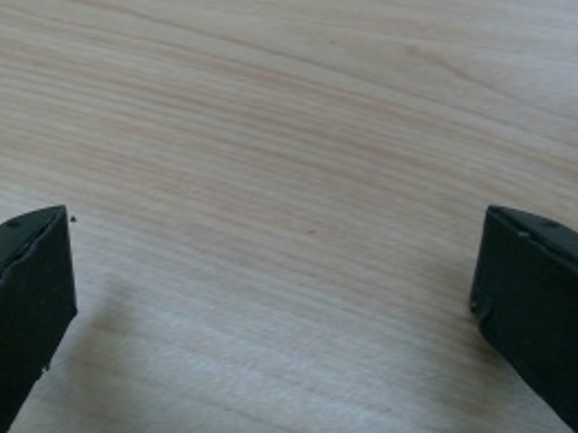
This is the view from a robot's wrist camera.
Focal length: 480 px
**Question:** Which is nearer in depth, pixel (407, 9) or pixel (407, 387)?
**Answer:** Pixel (407, 387) is nearer the lens.

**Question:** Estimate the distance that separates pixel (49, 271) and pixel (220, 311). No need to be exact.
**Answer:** It's about 39 mm.

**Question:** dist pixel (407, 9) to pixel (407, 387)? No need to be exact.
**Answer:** roughly 109 mm

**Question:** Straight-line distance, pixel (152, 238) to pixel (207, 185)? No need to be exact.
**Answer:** They're about 19 mm apart.

